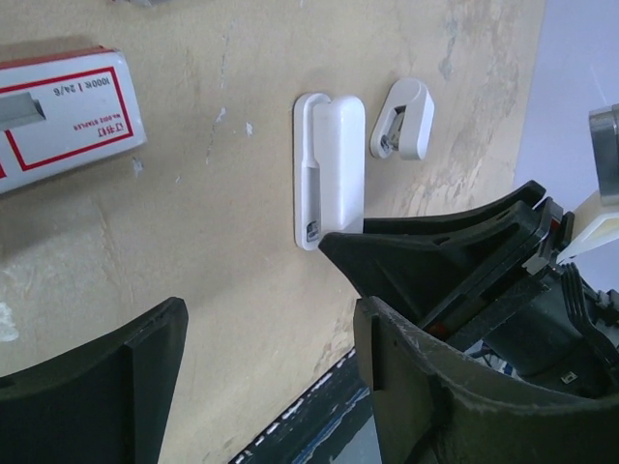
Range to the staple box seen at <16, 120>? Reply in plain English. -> The z-distance from the camera to the staple box seen at <16, 120> is 133 mm.
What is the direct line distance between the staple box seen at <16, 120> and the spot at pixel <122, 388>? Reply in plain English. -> The distance separating the staple box seen at <16, 120> and the spot at pixel <122, 388> is roughly 100 mm.
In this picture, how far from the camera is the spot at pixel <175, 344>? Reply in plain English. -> From the lens, the spot at pixel <175, 344> is about 130 mm away.
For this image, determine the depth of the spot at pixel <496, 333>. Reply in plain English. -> From the lens, the spot at pixel <496, 333> is about 216 mm away.
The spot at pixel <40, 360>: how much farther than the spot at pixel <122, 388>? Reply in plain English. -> The difference in camera distance, the spot at pixel <40, 360> minus the spot at pixel <122, 388>, is 83 mm.
